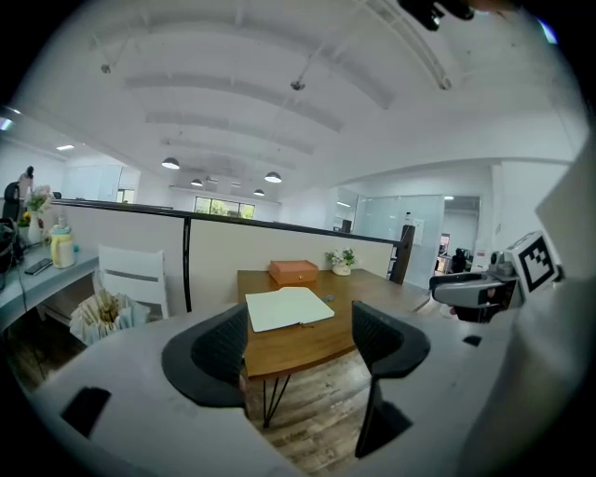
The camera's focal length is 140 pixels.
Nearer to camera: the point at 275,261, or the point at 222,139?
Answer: The point at 275,261.
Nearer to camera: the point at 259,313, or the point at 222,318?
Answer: The point at 222,318.
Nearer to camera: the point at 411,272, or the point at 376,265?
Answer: The point at 376,265.
